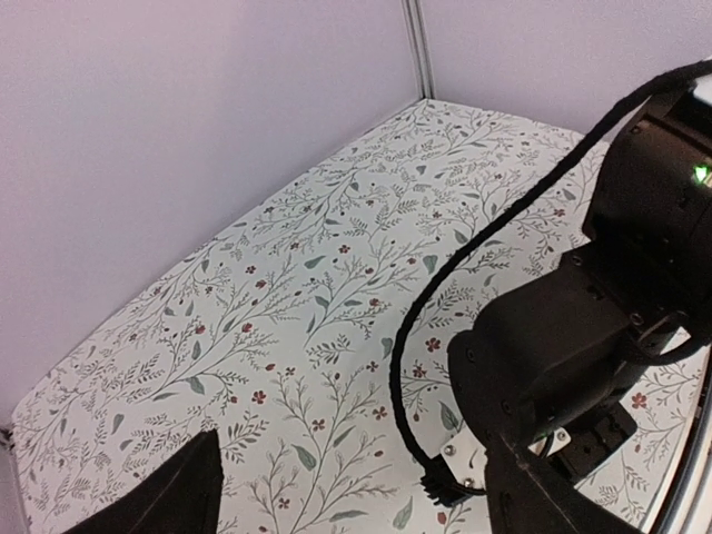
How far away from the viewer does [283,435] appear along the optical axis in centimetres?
35.3

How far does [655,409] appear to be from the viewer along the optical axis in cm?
26.7

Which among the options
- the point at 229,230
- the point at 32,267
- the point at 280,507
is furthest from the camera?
the point at 229,230

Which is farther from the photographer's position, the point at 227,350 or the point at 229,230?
the point at 229,230

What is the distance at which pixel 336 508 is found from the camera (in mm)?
289

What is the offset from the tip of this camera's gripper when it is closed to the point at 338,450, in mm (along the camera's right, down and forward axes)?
(-14, 127, 237)

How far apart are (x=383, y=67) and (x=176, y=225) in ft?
1.813

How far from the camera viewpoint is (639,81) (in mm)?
509

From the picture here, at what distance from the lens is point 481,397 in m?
0.145

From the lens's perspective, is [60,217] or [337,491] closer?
[337,491]

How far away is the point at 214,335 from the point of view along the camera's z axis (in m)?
0.470

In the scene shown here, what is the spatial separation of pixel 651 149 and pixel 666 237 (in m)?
0.035

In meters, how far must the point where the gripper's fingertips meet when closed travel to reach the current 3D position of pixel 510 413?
0.066

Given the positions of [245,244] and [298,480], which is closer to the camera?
[298,480]

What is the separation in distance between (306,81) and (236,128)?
166 millimetres

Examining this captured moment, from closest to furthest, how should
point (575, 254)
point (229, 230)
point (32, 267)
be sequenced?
1. point (575, 254)
2. point (32, 267)
3. point (229, 230)

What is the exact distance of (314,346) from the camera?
0.424 meters

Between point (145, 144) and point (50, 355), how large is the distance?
387 mm

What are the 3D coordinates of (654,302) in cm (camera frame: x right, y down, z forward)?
(12.2, 1.6, 12.0)

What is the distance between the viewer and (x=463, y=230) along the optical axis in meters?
0.502

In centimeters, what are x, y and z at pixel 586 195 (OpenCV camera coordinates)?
(35.4, -10.1, 49.6)

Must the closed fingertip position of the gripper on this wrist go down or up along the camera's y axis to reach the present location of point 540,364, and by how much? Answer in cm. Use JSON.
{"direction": "up", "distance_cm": 1.9}

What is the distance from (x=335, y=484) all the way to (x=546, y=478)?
0.961 feet

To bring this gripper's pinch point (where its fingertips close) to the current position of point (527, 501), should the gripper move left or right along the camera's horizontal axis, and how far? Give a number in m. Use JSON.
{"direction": "right", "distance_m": 0.038}

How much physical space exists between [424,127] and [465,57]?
0.731 ft

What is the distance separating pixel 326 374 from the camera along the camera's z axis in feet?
1.295

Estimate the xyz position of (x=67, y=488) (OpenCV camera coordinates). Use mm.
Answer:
(-367, 291, 330)
